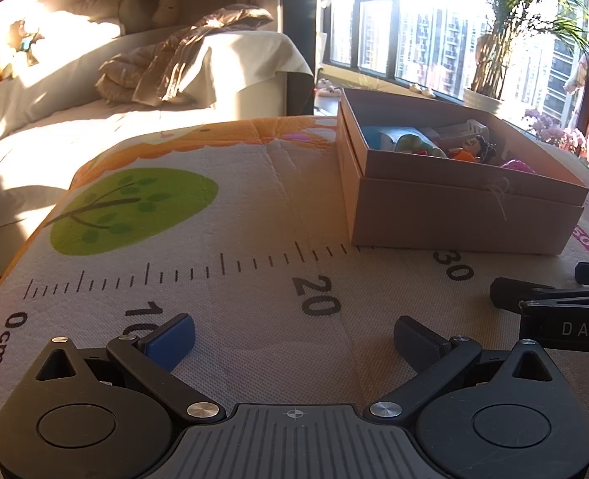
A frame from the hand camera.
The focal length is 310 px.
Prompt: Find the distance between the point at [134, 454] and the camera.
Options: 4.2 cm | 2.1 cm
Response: 4.2 cm

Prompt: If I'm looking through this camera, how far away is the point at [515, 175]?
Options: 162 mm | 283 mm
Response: 162 mm

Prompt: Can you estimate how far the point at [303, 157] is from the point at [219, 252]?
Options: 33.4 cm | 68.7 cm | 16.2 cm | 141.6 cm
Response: 16.2 cm

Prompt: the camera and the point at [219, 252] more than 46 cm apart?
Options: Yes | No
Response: No

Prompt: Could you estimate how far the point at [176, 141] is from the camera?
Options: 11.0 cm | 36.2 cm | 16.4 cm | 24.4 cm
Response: 36.2 cm

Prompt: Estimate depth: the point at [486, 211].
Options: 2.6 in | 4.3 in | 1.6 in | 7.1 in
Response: 7.1 in

